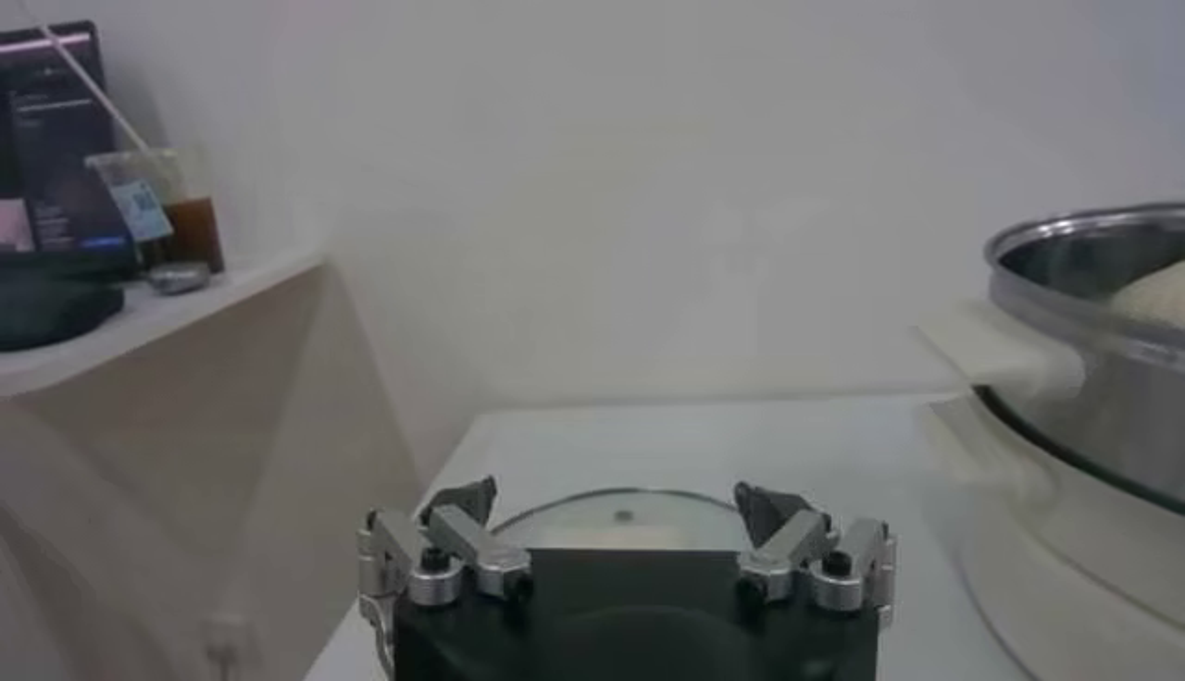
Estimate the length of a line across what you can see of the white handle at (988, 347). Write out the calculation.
Physical size ≈ 7.5 cm
Endpoints: (931, 317), (1070, 391)
Size in pixels = √((1070 - 931)² + (391 - 317)²) = 157 px
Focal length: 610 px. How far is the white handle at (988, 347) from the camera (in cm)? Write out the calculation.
Distance from the camera = focal length × physical size / size in pixels = 610 × 7.5 / 157 = 29.1 cm
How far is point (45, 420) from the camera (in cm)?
85.7
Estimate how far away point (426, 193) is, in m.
0.657
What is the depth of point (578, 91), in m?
0.596
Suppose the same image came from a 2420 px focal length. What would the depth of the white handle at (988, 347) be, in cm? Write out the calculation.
Distance from the camera = focal length × physical size / size in pixels = 2420 × 7.5 / 157 = 115.6 cm
